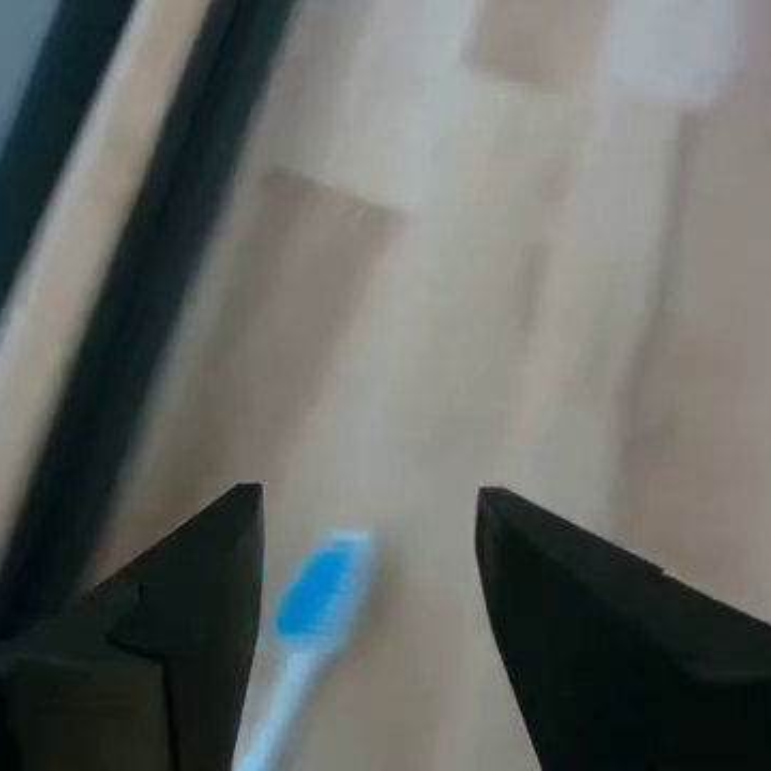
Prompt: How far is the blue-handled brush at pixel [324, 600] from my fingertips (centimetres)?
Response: Around 6.7 cm.

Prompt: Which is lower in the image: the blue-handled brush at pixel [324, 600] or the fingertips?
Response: The blue-handled brush at pixel [324, 600].

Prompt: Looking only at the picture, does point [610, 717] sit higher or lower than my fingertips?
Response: Lower.

